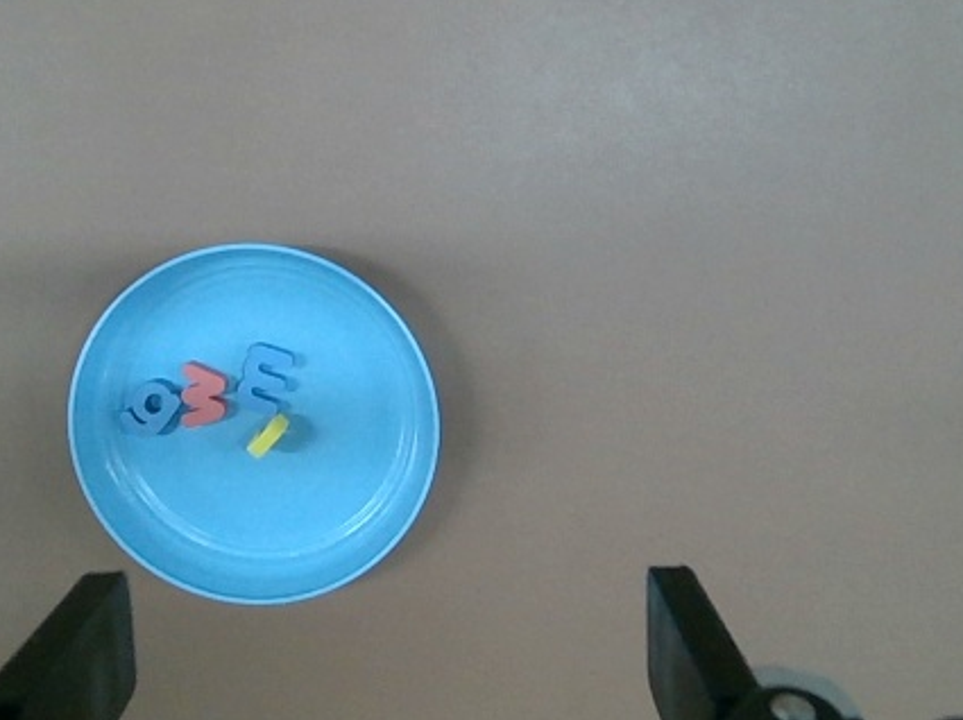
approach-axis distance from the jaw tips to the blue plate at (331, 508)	31.3 cm.
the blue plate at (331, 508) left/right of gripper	Left.
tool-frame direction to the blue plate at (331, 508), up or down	Down.
